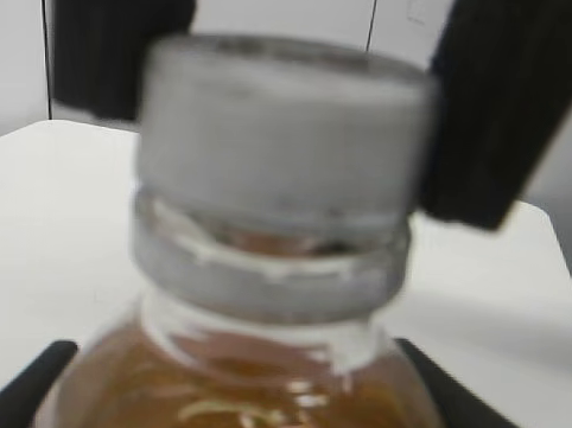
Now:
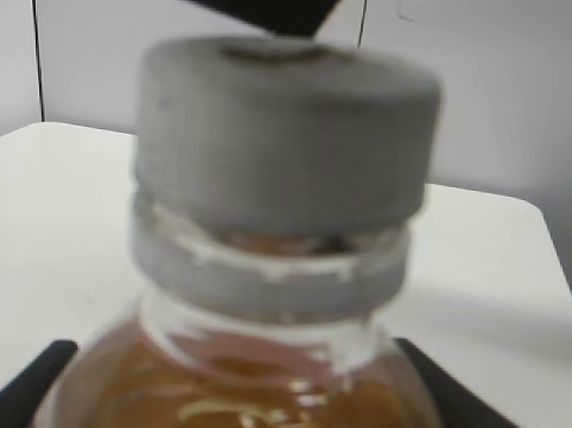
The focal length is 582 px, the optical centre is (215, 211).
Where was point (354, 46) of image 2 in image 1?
[362, 47]
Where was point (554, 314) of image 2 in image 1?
[561, 321]
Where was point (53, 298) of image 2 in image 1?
[56, 297]
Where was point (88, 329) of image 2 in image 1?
[89, 329]
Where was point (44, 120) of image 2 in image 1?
[51, 118]
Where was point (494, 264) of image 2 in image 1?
[500, 270]
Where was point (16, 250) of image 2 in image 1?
[19, 249]
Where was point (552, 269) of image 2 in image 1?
[559, 275]
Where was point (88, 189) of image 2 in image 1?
[93, 188]
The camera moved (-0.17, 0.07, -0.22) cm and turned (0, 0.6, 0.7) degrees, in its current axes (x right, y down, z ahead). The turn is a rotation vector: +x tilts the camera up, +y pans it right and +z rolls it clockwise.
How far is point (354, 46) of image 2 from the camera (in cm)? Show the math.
Match in image 1: (362, 47)
Lens distortion: small
With the camera's turn undone = (362, 47) rotated by (0, -0.6, -0.7) degrees = (354, 46)
Shift in x = 354 - 354 = 0 px, too small to triangulate
Depth by eye ≈ 55.4 cm
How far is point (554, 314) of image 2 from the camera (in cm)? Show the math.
Match in image 1: (561, 321)
Lens distortion: small
With the camera's turn undone = (561, 321) rotated by (0, -0.6, -0.7) degrees = (554, 316)
Shift in y = 316 - 314 = 2 px, too small to triangulate
Depth by eye ≈ 36.9 cm
